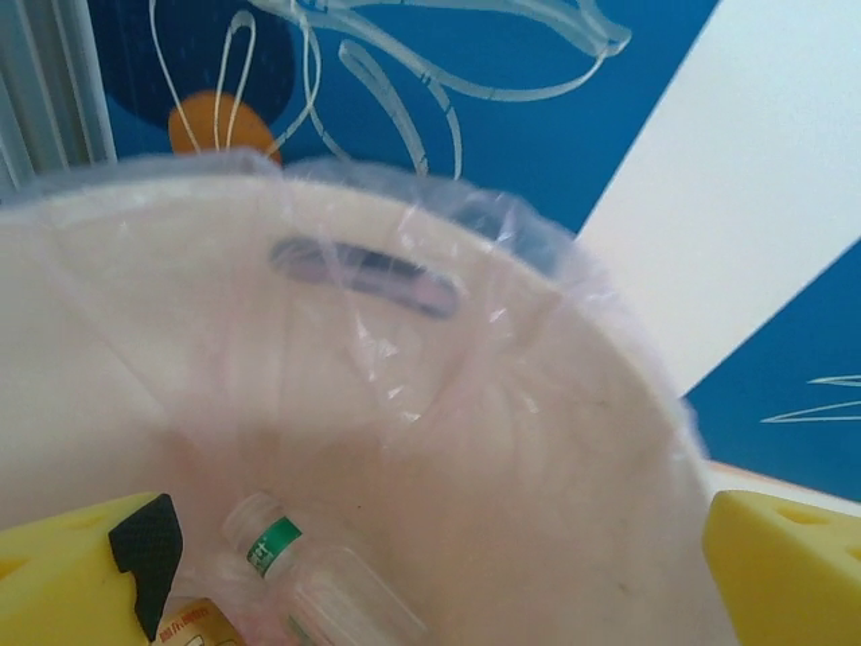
(1) How would you describe where the white-ended bottle is, relative to the fingers, on all three gripper axes (metres)? Roughly is fine.
Solution: 0.06 m left, 0.25 m down and 0.17 m forward.
